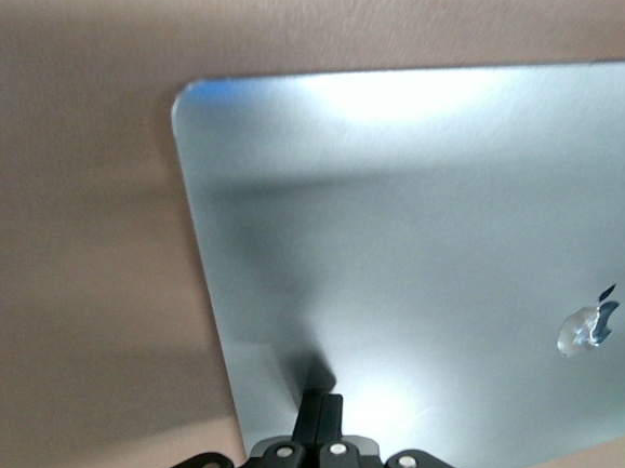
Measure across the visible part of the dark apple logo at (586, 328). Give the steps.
Real size ≈ 3.5 cm
Edge pixels: (558, 349), (618, 306)
Size in the image = √((618 - 558)² + (349 - 306)²) = 74 px
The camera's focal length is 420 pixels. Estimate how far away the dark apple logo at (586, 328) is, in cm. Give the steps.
Distance from the camera = focal length · real size / size in the image = 420 · 3.5 / 74 = 19.9 cm
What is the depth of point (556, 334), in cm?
19.3
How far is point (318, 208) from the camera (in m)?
0.127
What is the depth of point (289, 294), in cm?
13.9
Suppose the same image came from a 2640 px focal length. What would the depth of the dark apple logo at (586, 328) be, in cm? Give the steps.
Distance from the camera = focal length · real size / size in the image = 2640 · 3.5 / 74 = 124.9 cm
